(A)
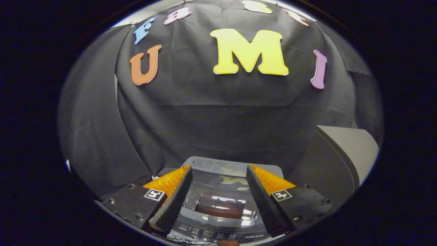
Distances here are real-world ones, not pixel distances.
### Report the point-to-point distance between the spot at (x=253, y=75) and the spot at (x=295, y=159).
26 inches

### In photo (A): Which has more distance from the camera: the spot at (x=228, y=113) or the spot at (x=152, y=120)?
the spot at (x=152, y=120)

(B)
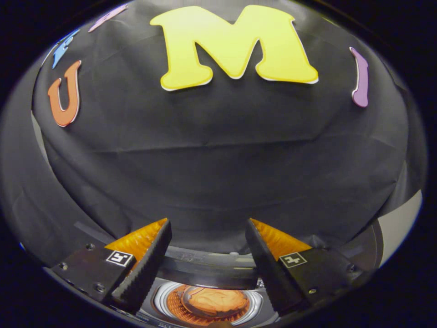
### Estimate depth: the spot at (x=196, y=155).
16 inches

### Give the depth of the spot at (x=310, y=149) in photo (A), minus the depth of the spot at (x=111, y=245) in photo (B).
18 inches

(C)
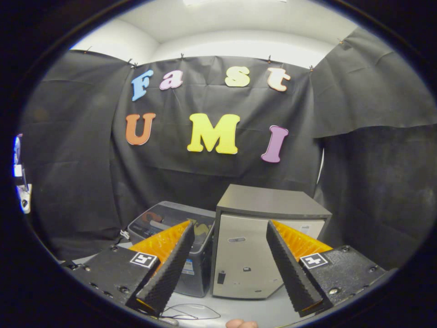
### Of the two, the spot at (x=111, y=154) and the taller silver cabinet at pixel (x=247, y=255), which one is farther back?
the spot at (x=111, y=154)

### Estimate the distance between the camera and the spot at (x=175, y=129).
42 inches

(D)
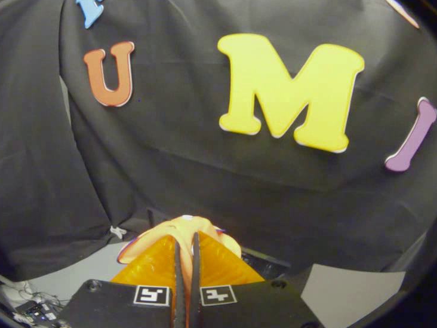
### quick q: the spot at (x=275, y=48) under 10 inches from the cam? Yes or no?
no

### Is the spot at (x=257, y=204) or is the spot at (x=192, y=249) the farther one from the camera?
the spot at (x=257, y=204)

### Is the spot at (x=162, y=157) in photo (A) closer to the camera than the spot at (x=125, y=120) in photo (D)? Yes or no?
no

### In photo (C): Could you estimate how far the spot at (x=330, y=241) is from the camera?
21 inches

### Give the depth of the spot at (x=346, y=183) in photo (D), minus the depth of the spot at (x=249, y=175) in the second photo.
3 inches

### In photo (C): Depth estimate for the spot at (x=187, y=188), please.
43 inches

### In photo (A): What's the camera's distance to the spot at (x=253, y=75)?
17 inches

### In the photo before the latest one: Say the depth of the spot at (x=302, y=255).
3 inches

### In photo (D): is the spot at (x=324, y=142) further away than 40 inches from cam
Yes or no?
no

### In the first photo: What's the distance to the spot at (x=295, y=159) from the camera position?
23 inches

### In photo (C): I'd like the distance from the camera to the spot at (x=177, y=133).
41 inches

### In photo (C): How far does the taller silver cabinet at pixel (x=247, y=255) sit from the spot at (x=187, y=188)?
30 inches

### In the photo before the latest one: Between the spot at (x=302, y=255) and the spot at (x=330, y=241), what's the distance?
35 inches

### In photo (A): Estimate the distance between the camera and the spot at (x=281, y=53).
14 inches

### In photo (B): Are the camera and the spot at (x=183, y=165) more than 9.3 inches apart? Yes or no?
yes

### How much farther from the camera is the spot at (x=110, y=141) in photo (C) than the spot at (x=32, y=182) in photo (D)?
18 inches

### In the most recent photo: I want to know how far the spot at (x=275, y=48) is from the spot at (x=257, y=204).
23 inches

